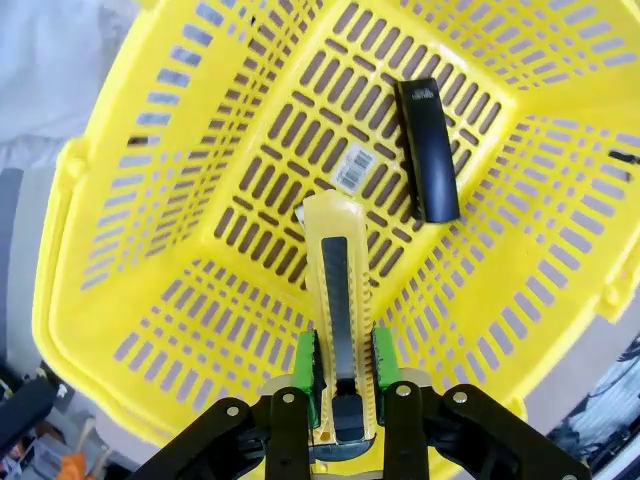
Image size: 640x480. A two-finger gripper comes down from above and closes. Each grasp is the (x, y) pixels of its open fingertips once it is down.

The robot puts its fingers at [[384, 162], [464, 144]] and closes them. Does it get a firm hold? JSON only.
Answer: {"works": true}

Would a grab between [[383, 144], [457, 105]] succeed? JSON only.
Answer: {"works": true}

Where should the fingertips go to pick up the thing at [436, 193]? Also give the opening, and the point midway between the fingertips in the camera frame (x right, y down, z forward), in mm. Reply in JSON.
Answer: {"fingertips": [[395, 151], [453, 143]], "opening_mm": 49, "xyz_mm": [84, -76, 272]}

